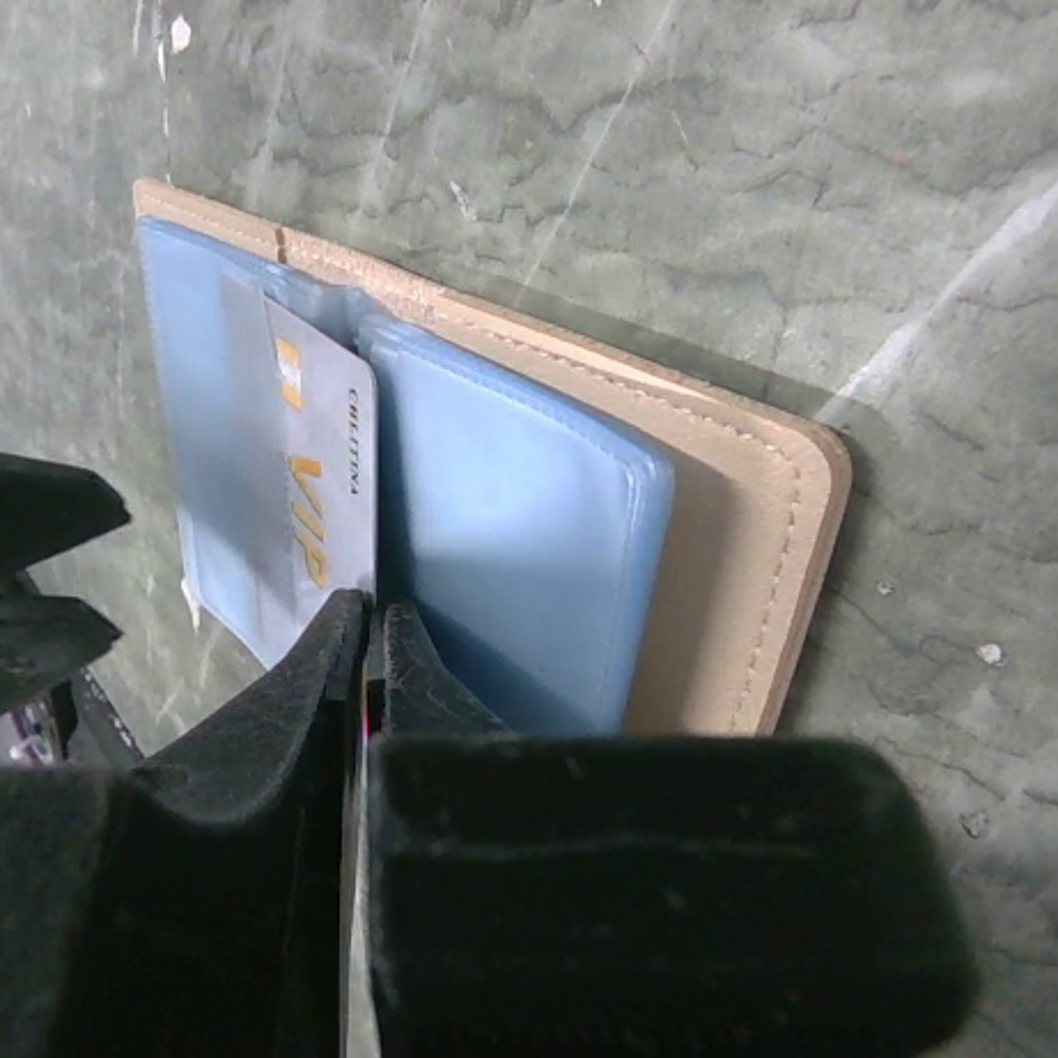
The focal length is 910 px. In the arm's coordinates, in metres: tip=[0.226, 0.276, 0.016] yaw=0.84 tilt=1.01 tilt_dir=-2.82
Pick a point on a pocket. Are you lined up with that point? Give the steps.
Pocket: at (221, 450)
Going straight down, the gripper lands at: (425, 589)
Gap right in the image ≈ -0.059 m
Gap up in the image ≈ 0.007 m
Image right, in the arm's axes = (cos(yaw), sin(yaw)) = (cos(0.84), sin(0.84)) = (0.667, 0.745)
Image up, in the arm's axes = (-sin(yaw), cos(yaw)) = (-0.745, 0.667)
Move = gap right · image right + gap up · image up = -0.059 · (0.667, 0.745) + 0.007 · (-0.745, 0.667) = (-0.045, -0.039) m
New position = tip + move = (0.226, 0.276) + (-0.045, -0.039) = (0.181, 0.237) m
Distance to move = √((-0.045)² + (-0.039)²) = 0.060 m
Lined up (within 0.02 m)? 0.060 ≥ 0.02, so no
